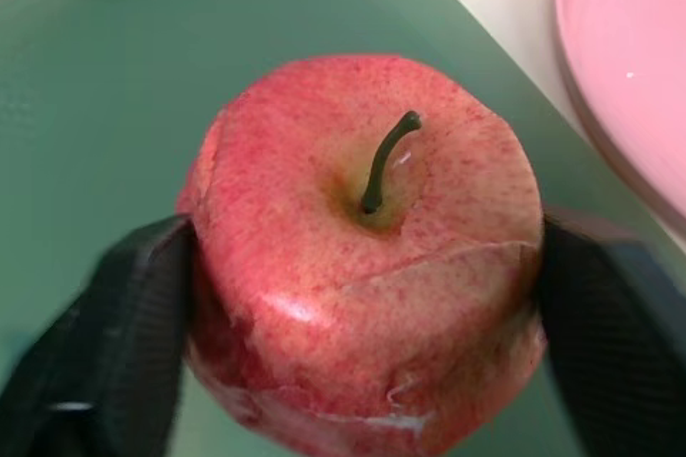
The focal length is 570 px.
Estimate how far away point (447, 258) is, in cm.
7.9
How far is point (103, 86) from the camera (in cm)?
18.1
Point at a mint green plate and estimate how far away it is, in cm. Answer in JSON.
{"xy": [33, 130], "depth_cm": 17.4}
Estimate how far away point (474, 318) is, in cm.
7.7
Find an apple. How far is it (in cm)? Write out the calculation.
Location: (360, 200)
Edge pixels: (198, 263), (539, 259)
Span in pixels = √((539 − 198)² + (263 − 259)²) = 341 px
Actual span ≈ 5.2 cm
Distance = focal length × actual span ÷ span in pixels = 570 × 5.2 ÷ 341 = 8.7 cm
